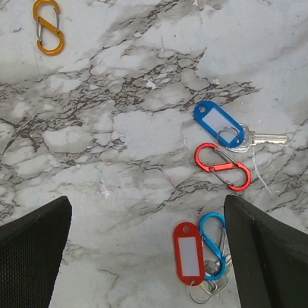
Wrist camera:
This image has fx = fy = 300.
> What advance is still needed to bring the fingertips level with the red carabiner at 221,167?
~7.1 centimetres
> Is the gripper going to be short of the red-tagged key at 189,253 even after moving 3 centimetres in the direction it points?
No
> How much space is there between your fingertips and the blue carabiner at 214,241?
~10.9 centimetres
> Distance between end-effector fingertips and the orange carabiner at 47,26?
~19.6 centimetres
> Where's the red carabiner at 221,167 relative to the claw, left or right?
Right
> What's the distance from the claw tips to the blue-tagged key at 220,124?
~12.4 centimetres
